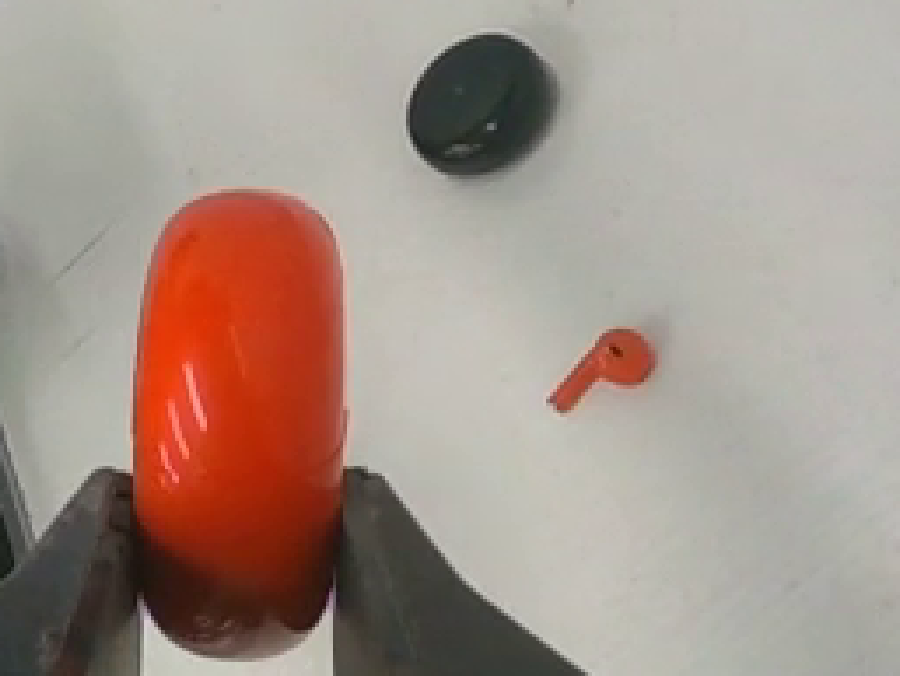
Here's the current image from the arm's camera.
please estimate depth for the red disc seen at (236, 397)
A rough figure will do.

approximately 5 inches

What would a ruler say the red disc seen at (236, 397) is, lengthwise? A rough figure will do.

approximately 2 inches

